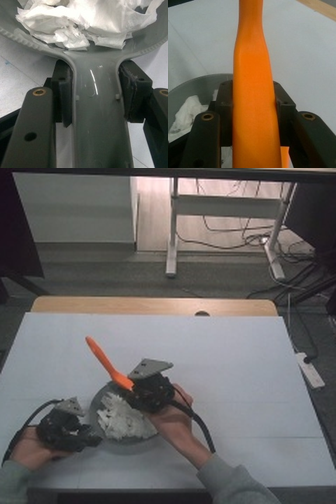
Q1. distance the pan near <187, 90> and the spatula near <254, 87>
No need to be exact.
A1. roughly 5 inches

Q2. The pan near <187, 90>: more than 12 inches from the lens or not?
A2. no

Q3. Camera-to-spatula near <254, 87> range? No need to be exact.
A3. roughly 3 inches

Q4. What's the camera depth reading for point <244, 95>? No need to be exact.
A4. roughly 3 inches

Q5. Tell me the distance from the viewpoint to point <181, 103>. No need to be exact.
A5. roughly 7 inches

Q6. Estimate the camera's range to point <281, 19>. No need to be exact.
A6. roughly 13 inches

